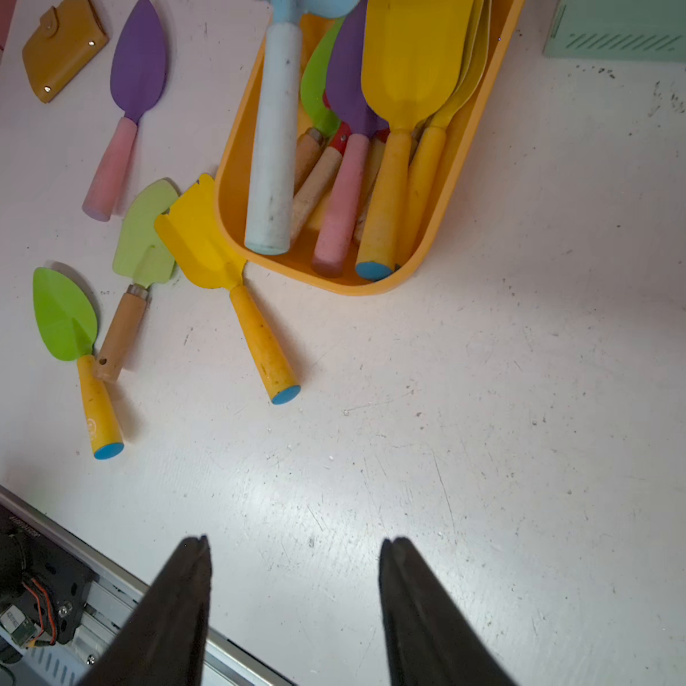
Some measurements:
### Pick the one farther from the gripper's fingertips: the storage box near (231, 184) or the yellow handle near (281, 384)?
The storage box

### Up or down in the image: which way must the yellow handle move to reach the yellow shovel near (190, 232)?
Up

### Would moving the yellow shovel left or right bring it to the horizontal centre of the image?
Right

